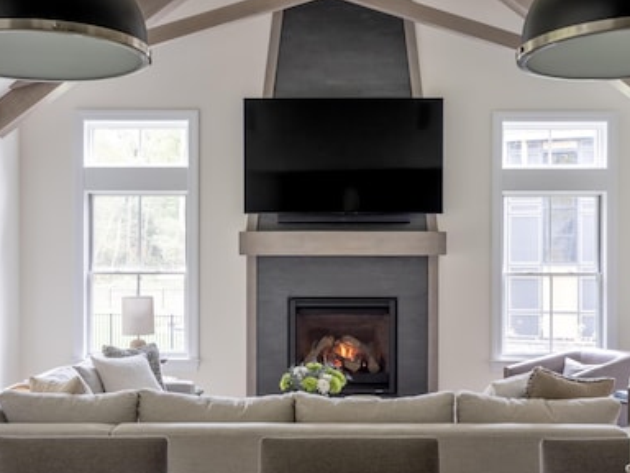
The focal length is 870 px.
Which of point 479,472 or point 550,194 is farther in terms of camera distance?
point 550,194

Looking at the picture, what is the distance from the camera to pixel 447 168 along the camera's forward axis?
7.99m

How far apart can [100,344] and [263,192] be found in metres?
2.12

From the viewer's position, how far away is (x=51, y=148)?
8138mm

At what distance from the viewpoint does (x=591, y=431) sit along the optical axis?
12.7ft

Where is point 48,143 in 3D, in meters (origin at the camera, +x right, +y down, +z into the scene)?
(-2.47, -0.86, 8.14)

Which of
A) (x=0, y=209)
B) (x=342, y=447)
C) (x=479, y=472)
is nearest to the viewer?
(x=342, y=447)

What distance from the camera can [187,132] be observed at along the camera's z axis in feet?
26.6

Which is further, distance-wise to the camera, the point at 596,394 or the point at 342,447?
the point at 596,394

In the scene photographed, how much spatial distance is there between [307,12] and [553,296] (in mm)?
3491

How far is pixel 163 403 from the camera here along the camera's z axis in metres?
4.10

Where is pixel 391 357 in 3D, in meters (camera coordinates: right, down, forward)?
(0.70, 1.11, 7.88)

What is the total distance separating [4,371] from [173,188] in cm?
222

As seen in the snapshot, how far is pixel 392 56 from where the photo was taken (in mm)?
8013

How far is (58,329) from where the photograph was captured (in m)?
8.09

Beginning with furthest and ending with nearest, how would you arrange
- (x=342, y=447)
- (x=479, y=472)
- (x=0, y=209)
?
(x=0, y=209) > (x=479, y=472) > (x=342, y=447)

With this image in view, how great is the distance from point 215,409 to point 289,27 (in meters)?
4.87

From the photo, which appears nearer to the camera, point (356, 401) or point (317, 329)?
point (356, 401)

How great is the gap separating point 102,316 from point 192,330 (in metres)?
0.89

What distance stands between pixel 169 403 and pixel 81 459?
171cm

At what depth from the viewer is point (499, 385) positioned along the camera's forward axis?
173 inches

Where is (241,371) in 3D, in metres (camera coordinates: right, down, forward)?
(-0.67, 1.25, 7.94)

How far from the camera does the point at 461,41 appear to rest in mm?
8030
